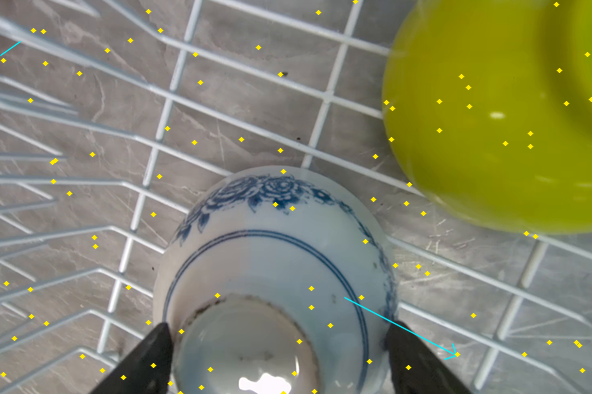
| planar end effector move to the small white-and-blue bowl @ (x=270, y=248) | 0.1 in to the left / 1.4 in up. |
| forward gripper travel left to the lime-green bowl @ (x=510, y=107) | 0.5 in. |
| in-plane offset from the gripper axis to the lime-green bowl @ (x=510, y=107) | 2.5 in to the right / 2.8 in up. |
